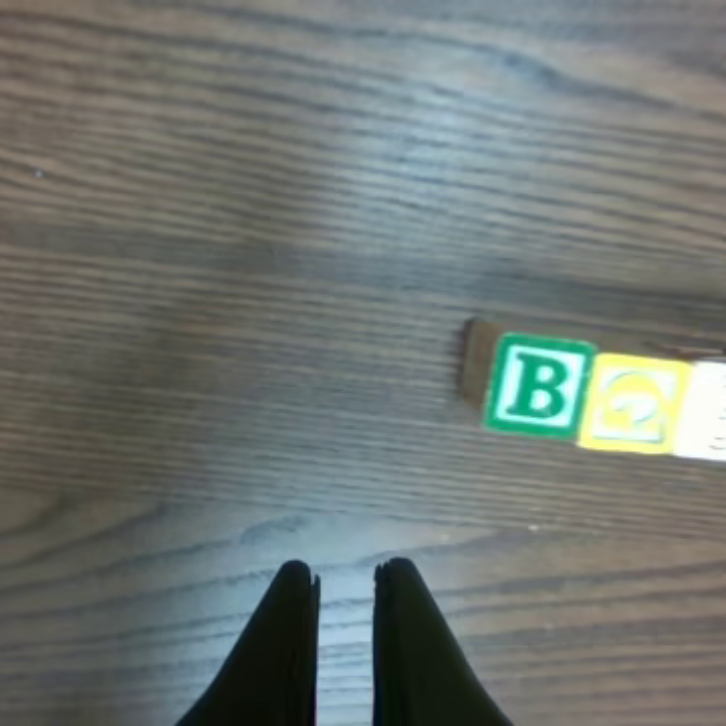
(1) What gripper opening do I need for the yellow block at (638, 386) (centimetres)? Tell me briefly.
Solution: Edge to edge, the yellow block at (638, 386) spans 2.8 centimetres.
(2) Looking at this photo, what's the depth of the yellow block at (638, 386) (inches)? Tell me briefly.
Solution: The yellow block at (638, 386) has a depth from the camera of 7.6 inches.
